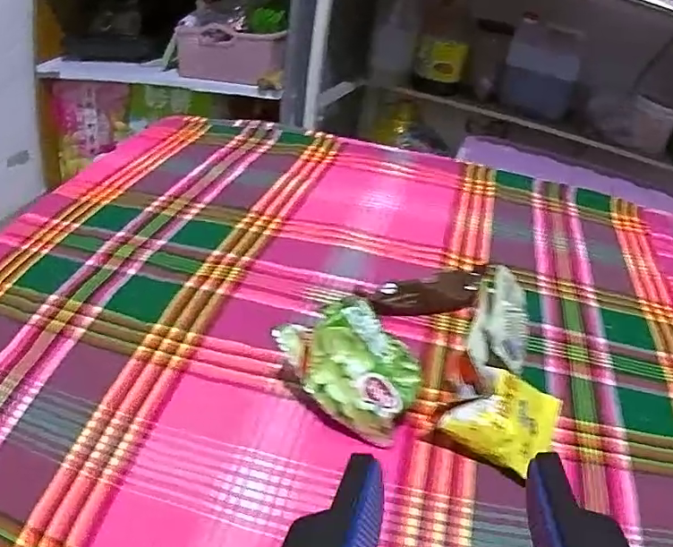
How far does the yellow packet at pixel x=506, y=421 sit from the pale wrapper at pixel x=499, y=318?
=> 9.1 cm.
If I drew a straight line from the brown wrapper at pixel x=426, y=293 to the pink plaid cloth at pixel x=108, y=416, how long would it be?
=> 18.3 cm.
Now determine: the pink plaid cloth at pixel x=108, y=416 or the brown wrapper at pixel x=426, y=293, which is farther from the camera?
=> The brown wrapper.
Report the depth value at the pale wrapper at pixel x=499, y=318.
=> 29.4 cm.
